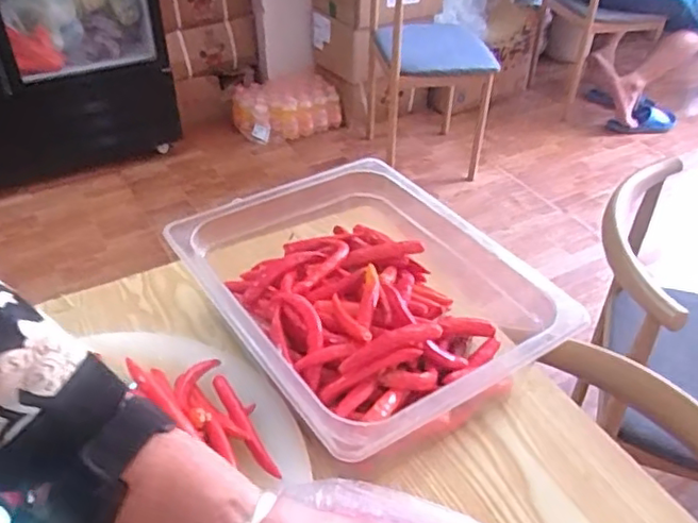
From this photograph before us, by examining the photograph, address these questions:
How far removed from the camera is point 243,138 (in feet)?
7.862

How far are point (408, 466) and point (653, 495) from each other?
7.81 inches

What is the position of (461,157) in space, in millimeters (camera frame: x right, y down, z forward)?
(393, -363, 2283)

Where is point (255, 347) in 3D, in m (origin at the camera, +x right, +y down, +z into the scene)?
(-0.074, 0.068, 0.521)

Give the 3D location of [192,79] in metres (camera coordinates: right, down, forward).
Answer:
(-0.578, -0.672, 2.402)

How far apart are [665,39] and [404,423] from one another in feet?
8.070

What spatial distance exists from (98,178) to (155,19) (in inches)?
22.37

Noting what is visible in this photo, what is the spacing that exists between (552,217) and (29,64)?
167.6 cm

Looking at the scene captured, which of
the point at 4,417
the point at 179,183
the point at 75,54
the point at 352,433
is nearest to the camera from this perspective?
the point at 4,417

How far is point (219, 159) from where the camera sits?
2.304 m

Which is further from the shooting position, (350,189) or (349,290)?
(350,189)

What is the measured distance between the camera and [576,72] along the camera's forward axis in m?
2.643

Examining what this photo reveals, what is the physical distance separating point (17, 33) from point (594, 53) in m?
2.004

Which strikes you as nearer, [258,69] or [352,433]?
[352,433]

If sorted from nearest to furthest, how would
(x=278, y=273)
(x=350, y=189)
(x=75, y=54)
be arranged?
(x=278, y=273)
(x=350, y=189)
(x=75, y=54)

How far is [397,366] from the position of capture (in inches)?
21.88

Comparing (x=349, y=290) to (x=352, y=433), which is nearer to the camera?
(x=352, y=433)

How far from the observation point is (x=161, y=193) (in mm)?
2239

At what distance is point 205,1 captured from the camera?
7.405 feet

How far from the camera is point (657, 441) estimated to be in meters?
0.929

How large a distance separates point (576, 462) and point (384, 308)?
21.0cm

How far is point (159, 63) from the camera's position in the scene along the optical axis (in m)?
2.076

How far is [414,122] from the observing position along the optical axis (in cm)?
241.0
